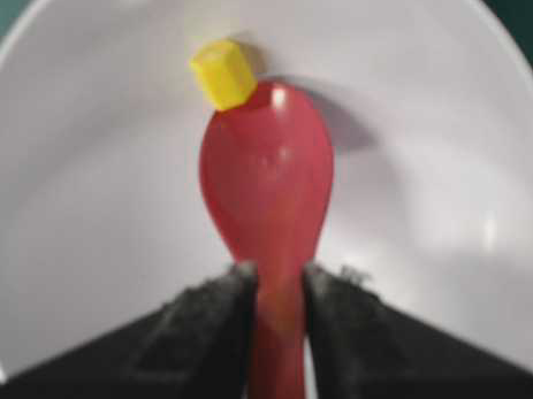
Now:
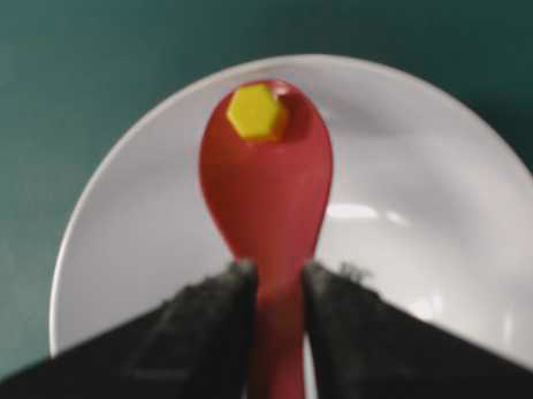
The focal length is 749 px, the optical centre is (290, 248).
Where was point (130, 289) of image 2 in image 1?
[60, 188]
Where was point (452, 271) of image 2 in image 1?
[432, 160]
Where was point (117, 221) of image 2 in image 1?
[37, 109]
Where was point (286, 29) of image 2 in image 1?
out of view
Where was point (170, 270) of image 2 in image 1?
[107, 165]
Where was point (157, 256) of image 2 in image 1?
[89, 149]
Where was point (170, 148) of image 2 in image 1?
[94, 19]
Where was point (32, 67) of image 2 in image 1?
out of view
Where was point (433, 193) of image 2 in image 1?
[410, 68]
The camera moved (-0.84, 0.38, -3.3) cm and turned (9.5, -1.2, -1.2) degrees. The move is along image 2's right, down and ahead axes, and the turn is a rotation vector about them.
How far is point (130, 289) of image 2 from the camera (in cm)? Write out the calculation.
In image 1: (60, 188)
Lens distortion: small
With the camera's turn undone = (60, 188) rotated by (-9.5, 1.2, 1.2) degrees = (77, 308)
Shift in x = 77 − 130 = -53 px
Pixels from centre = 77 − 290 = -213 px
Depth = (focal length × move right − pixels from centre × move ahead) / shift = (749 × (-0.84) − (-213) × (-3.3)) / (-53) = (-629.16 − 702.9) / (-53) = -1332.06 / (-53) = 25.1 cm
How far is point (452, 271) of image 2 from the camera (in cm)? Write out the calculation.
In image 1: (432, 160)
Lens distortion: small
With the camera's turn undone = (432, 160) rotated by (-9.5, 1.2, 1.2) degrees = (448, 288)
Shift in y = 288 − 271 = 17 px
Pixels from centre = 288 − 248 = 40 px
Depth = (focal length × move down − pixels from centre × move ahead) / shift = (749 × 0.38 − 40 × (-3.3)) / 17 = (284.62 − (-132)) / 17 = 416.62 / 17 = 24.5 cm
